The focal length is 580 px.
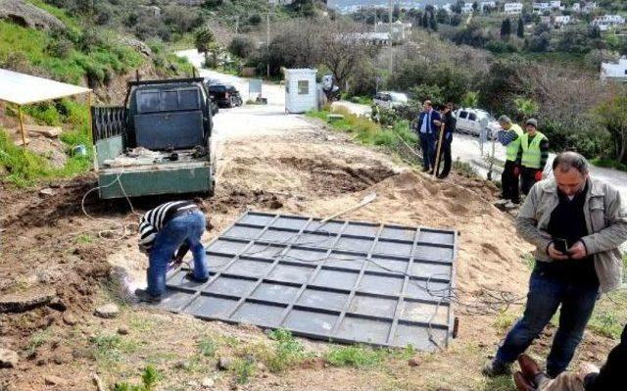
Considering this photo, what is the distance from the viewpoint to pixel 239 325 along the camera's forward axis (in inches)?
200

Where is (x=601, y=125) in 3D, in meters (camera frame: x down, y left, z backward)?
(-3.03, -12.52, -25.28)

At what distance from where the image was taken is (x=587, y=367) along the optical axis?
10.4 ft

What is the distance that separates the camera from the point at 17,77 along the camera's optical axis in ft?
35.3

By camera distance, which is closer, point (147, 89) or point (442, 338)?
point (442, 338)

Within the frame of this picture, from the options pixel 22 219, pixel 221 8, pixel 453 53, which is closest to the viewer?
pixel 22 219

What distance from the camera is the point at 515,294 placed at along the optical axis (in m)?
6.24

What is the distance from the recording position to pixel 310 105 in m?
24.7

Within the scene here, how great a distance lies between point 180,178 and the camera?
846 centimetres

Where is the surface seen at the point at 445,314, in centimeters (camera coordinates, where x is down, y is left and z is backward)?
(110, -122, -537)

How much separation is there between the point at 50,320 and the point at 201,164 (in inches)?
163

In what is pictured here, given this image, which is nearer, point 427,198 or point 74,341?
point 74,341

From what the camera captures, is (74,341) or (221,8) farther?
(221,8)

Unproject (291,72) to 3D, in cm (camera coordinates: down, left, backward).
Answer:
(-504, 90, -2372)

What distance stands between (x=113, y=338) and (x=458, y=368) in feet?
8.72

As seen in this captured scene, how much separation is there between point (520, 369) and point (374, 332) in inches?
50.9

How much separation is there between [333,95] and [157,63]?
10507 millimetres

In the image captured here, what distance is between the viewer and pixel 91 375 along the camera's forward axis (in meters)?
3.98

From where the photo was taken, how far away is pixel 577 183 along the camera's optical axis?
3609 millimetres

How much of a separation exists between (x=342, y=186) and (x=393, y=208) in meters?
1.70

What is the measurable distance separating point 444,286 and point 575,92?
28.1 meters

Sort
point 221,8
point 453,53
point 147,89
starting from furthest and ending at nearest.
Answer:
point 221,8
point 453,53
point 147,89

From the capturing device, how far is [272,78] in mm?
49531
